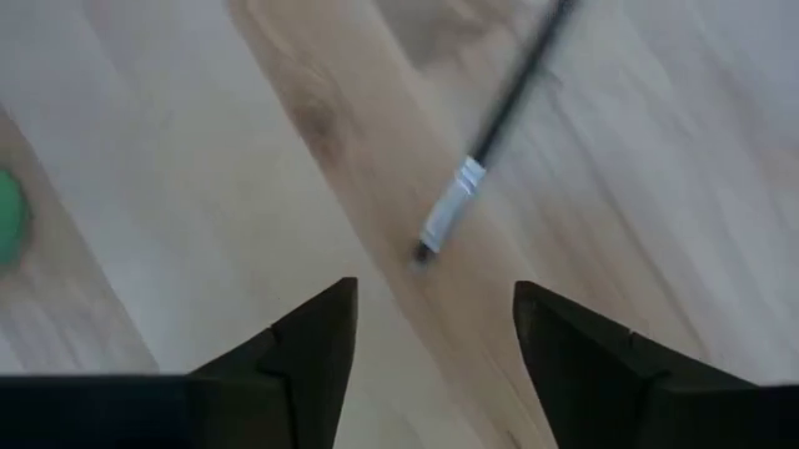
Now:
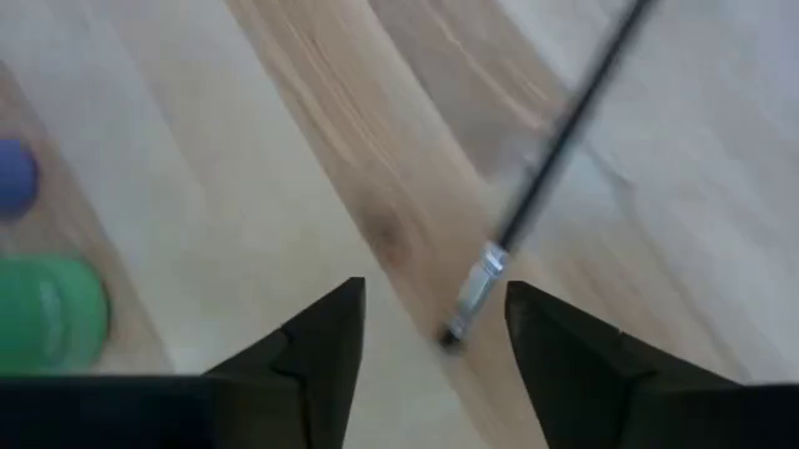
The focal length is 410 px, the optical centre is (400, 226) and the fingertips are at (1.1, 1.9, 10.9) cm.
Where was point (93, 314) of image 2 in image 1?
[7, 218]
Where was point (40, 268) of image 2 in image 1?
out of view
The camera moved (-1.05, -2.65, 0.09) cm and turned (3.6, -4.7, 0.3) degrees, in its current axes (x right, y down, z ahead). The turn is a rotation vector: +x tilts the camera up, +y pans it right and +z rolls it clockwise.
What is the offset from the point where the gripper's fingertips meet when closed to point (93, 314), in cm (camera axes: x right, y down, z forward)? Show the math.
Same point in image 1: (7, 218)
Lens distortion: small
With the camera's turn undone = (7, 218) rotated by (-3.6, 4.7, -0.3) degrees = (67, 245)
Parallax in y = 245 − 314 = -69 px
Pixels from centre = 245 − 226 = 19 px
Depth = (focal length × move down − pixels from centre × move ahead) ÷ parallax = (410 × (-2.65) − 19 × 0.09) ÷ (-69) = (-1086.5 − 1.71) ÷ (-69) = -1088.21 ÷ (-69) = 15.8 cm
Right of the camera ≈ -12.0 cm
Down from the camera ≈ 3.5 cm
Offset = (right, down, depth) − fingertips = (-12.0, 3.5, 15.8) − (1.1, 1.9, 10.9) = (-13.1, 1.6, 4.9) cm
Would the fingertips close on that exact spot? no
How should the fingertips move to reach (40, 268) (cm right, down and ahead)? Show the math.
Same point in image 1: out of view, so can't triangulate
Depth ≈ 14.3 cm
Right of the camera = (x − centre x) × depth ÷ focal length = (40 − 400) × 14.3 ÷ 410 = -12.6 cm
Down from the camera = (y − centre y) × depth ÷ focal length = (268 − 226) × 14.3 ÷ 410 = 1.5 cm
Offset = (right, down, depth) − fingertips = (-12.6, 1.5, 14.3) − (1.1, 1.9, 10.9) = (-13.7, -0.4, 3.4) cm
Would the fingertips close on that exact spot? no
